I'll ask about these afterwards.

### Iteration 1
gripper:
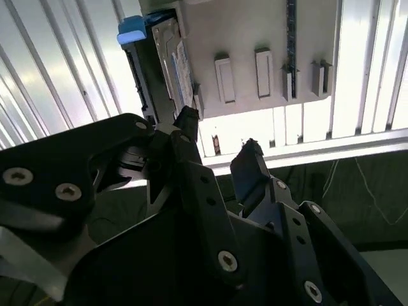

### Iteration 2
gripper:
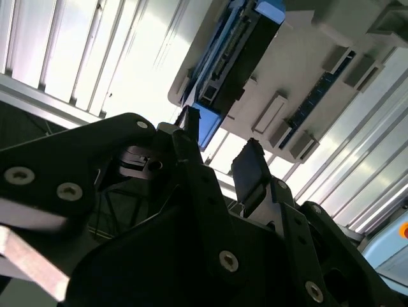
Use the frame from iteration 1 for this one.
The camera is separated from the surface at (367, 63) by 0.30 m.
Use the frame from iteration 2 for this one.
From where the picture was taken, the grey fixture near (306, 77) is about 0.31 m away.
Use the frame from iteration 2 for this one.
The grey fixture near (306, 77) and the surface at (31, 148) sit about 0.31 m from each other.
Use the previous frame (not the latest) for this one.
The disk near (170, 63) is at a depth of 0.18 m.
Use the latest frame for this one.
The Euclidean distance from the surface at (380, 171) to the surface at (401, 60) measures 0.16 m.
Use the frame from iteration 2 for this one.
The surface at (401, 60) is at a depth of 0.30 m.
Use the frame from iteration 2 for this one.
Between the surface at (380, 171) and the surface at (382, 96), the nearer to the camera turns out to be the surface at (382, 96).
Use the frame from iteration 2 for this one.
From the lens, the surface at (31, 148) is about 0.07 m away.
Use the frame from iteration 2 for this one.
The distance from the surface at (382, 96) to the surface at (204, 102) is 0.28 m.
